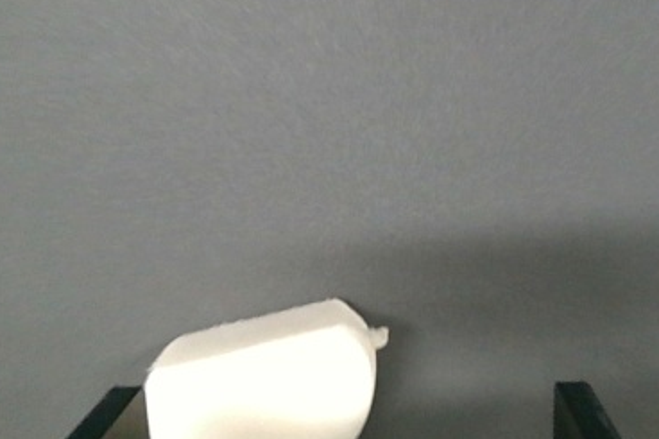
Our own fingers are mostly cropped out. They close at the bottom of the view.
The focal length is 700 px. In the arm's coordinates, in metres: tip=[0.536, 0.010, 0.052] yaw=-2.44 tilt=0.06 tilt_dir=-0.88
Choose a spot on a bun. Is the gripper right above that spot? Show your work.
Bun: at (264, 402)
Where the gripper would land: (360, 388)
Offset right in the picture ≈ -0.025 m
Offset up in the picture ≈ -0.001 m
Picture right, in the arm's axes = (cos(yaw), sin(yaw)) = (cos(-2.44), sin(-2.44)) = (-0.764, -0.645)
Picture up, in the arm's axes = (-sin(yaw), cos(yaw)) = (0.645, -0.764)
Move = offset right × picture right + offset up × picture up = -0.025 × (-0.764, -0.645) + (-0.001) × (0.645, -0.764) = (0.018, 0.017) m
Target = tip + move = (0.536, 0.010) + (0.018, 0.017) = (0.554, 0.027) m
Length of the move = √(0.018² + 0.017²) = 0.025 m
Lined up (within 0.02 m)? 0.025 ≥ 0.02, so no
